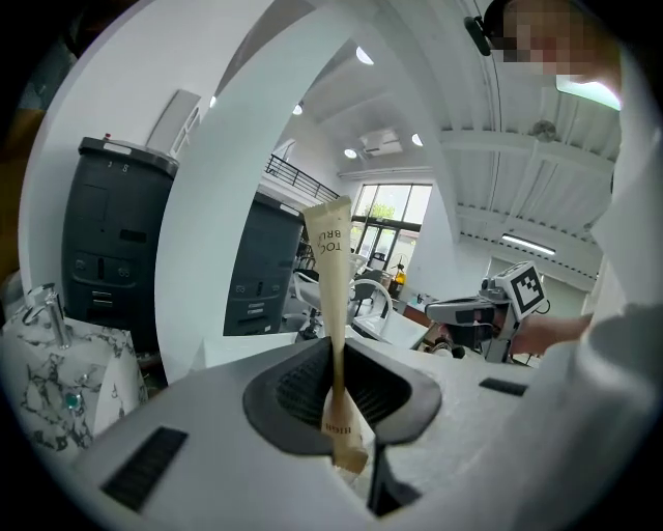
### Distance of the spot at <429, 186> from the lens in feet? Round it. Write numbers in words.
Sixteen feet.

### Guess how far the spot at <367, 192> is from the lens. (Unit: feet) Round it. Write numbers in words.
Twenty-two feet.

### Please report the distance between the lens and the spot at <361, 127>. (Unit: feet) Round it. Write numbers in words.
Fourteen feet.

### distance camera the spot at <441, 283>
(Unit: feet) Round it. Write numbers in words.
Fourteen feet.

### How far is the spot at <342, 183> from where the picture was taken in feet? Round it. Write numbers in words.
Twenty-four feet.

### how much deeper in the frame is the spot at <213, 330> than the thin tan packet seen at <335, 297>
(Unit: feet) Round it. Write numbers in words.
One foot.

